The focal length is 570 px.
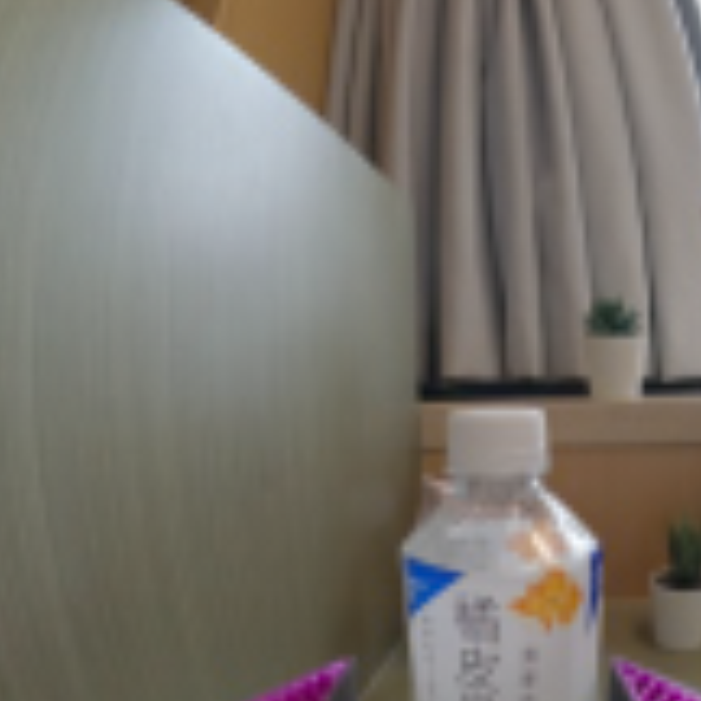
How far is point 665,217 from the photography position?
2.411 feet

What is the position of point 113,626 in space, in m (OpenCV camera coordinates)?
(-0.090, 0.091, 0.173)

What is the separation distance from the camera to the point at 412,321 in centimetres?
54.6

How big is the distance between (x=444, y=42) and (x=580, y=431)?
689 mm

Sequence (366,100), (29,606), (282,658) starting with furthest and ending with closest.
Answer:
(366,100) > (282,658) > (29,606)

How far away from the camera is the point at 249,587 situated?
259 mm

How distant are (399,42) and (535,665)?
3.096 ft

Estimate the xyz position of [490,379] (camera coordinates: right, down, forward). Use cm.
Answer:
(19.2, 3.8, 77.2)

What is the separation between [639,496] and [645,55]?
76.1 centimetres

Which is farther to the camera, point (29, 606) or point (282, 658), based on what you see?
point (282, 658)

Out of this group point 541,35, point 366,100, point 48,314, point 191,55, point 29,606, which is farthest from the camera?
point 366,100

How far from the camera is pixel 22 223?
0.153m

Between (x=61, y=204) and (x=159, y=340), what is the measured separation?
0.071 meters

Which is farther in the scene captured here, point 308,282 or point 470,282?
point 470,282

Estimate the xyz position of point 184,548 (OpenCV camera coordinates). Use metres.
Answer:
(-0.072, 0.078, 0.219)

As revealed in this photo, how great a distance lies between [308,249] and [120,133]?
0.167 m

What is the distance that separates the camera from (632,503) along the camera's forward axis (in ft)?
1.525

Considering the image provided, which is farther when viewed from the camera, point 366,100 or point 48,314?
point 366,100

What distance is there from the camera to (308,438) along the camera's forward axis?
334 mm

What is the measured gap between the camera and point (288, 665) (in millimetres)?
282

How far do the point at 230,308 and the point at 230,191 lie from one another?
5.7 centimetres

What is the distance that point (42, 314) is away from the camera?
16.2cm

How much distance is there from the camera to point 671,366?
27.72 inches
